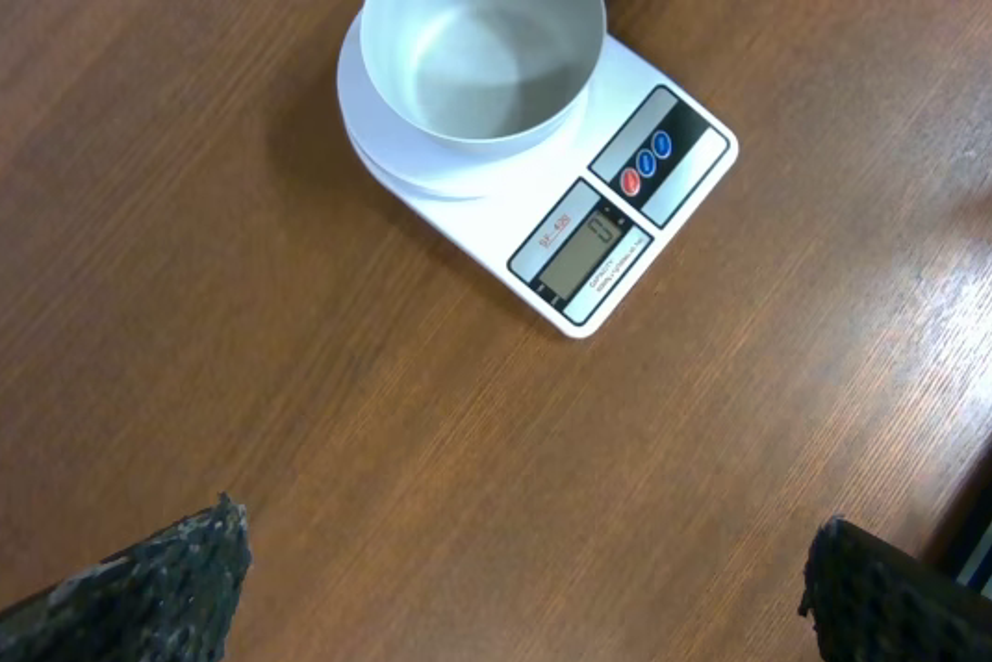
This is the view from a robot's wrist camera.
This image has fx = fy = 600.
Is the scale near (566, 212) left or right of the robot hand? Right
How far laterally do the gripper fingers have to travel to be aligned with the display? Right 1.7 centimeters
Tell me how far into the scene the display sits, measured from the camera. 33.9 centimeters
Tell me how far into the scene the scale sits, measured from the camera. 34.1 centimeters
